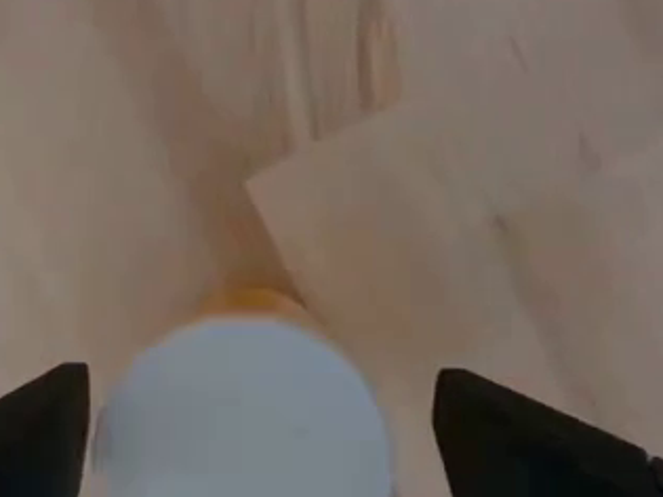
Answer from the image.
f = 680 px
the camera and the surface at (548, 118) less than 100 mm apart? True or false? false
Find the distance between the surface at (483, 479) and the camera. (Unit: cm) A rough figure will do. 10 cm
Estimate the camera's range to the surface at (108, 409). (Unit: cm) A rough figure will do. 10 cm
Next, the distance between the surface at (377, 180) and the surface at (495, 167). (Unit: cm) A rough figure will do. 3 cm
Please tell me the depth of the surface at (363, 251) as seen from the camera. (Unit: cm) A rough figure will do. 17 cm
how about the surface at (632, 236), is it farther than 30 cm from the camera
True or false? false
